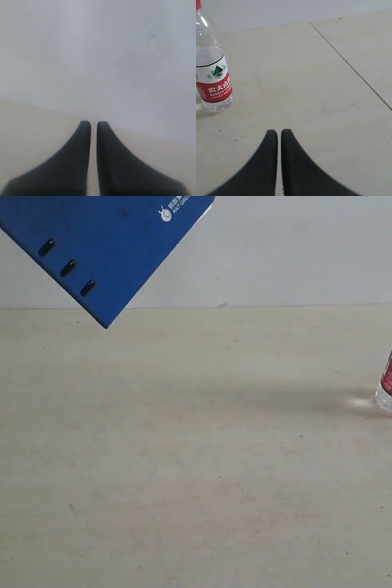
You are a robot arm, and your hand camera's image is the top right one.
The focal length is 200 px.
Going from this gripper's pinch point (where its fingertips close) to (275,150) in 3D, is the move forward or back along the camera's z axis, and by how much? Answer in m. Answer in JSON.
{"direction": "back", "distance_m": 0.027}

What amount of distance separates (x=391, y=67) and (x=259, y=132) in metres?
0.389

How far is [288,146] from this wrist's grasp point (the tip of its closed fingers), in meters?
0.027

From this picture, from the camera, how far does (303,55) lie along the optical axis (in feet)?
1.859

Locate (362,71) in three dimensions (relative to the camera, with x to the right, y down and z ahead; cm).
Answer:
(17.6, -6.9, 53.1)

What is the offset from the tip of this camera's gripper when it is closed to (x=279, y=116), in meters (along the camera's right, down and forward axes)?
(-0.022, 0.012, 0.294)

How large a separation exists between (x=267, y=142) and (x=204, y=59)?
0.880 feet

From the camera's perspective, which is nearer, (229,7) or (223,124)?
(223,124)

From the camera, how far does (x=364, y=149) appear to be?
375 millimetres

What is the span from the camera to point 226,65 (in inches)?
14.24

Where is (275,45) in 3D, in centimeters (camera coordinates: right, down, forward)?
(-5.7, -15.9, 59.7)

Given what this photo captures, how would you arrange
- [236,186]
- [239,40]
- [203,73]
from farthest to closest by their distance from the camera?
[239,40]
[203,73]
[236,186]

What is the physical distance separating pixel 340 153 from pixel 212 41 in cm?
28.8

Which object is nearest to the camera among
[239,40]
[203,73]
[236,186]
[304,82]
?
[236,186]

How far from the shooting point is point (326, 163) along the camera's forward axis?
0.353 m

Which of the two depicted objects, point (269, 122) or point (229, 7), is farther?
point (229, 7)

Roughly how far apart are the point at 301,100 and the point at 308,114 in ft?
0.135

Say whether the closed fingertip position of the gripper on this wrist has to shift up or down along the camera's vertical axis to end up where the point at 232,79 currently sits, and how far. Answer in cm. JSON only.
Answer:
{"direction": "up", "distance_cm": 7.3}

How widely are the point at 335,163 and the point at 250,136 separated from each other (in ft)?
0.526

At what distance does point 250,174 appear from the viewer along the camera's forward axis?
71 millimetres

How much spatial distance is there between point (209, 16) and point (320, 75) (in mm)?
363

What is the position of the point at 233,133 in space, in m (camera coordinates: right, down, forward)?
(-0.116, 0.068, 0.381)

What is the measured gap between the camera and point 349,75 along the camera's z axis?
0.516 meters

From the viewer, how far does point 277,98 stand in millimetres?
450

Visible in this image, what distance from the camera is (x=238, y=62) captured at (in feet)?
1.741

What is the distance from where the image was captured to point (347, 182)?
1.097ft

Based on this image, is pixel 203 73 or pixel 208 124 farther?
pixel 208 124
